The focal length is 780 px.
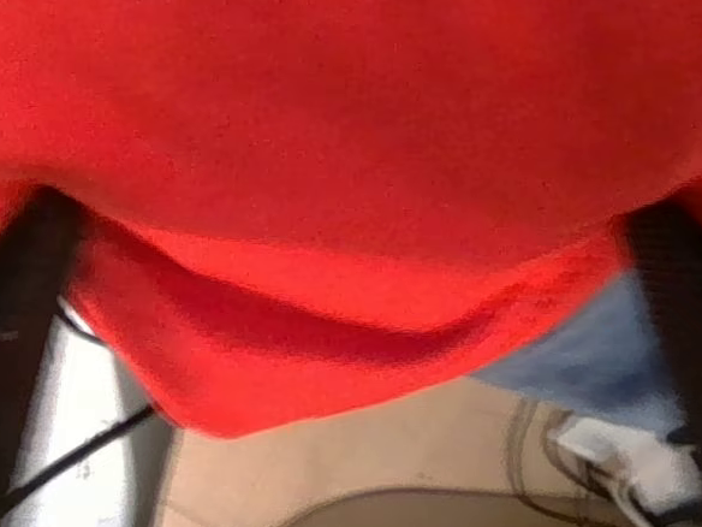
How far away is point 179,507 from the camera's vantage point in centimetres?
110.6

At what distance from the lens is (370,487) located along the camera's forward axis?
112.8 centimetres

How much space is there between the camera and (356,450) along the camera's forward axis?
107.7 cm

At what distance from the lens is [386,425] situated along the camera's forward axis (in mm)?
1055

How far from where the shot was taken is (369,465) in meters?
1.098
